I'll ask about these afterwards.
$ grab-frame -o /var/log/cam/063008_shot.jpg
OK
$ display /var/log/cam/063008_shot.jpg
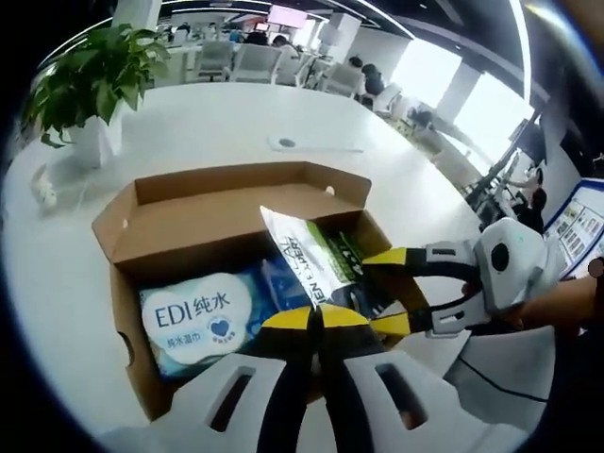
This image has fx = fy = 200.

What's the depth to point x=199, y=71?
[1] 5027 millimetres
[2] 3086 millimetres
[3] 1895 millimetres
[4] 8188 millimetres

3

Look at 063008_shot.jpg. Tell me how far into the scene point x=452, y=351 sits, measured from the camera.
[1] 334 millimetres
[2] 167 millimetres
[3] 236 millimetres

3

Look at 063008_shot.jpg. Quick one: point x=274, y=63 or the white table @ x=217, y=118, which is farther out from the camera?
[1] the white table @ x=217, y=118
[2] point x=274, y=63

2

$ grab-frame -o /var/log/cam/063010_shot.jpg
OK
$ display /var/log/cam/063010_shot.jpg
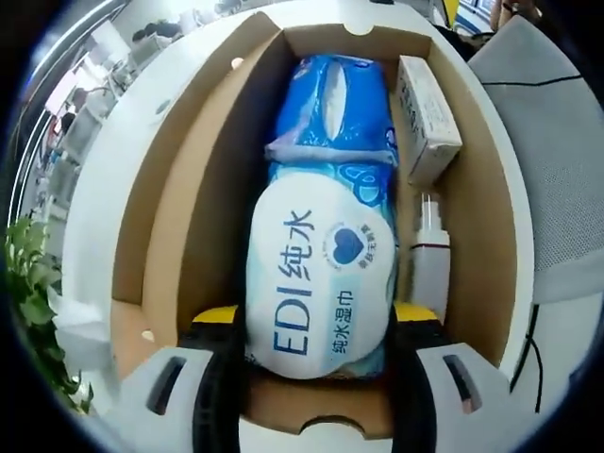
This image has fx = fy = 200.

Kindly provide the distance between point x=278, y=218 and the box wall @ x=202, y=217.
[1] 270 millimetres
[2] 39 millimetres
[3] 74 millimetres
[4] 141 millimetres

2

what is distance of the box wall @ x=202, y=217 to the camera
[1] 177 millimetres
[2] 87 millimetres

2

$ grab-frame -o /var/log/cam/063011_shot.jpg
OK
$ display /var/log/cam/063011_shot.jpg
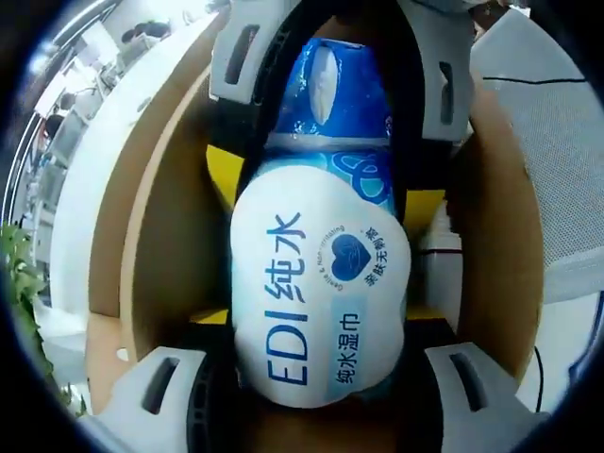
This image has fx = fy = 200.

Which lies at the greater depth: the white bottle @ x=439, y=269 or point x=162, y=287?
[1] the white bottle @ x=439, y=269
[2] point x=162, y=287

1

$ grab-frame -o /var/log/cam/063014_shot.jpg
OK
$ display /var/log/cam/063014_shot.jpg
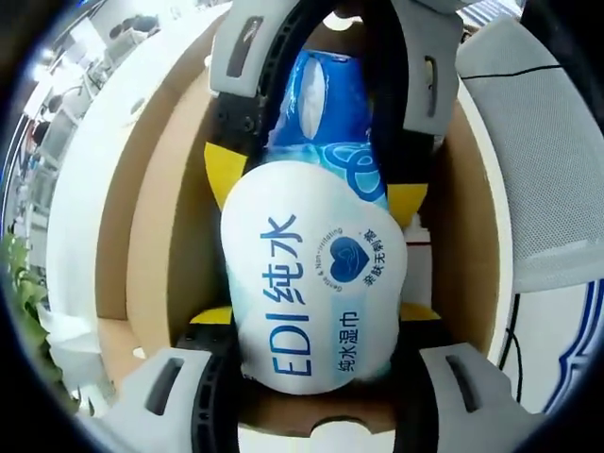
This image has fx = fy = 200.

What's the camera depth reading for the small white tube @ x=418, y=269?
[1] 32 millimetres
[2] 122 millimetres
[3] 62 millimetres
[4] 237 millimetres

2

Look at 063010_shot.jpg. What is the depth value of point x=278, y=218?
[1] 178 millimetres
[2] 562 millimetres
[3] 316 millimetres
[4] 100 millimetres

4

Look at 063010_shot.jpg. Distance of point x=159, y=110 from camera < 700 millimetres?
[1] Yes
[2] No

1

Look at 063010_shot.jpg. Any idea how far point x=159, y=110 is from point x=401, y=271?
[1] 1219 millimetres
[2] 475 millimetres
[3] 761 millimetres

2

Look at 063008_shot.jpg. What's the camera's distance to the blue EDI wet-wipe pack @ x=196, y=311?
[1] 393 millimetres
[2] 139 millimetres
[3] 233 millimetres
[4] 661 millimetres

2

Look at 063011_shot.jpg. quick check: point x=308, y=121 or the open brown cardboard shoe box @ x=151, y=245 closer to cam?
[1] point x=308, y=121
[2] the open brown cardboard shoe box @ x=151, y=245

2

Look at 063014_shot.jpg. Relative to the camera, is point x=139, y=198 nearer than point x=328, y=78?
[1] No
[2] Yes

1

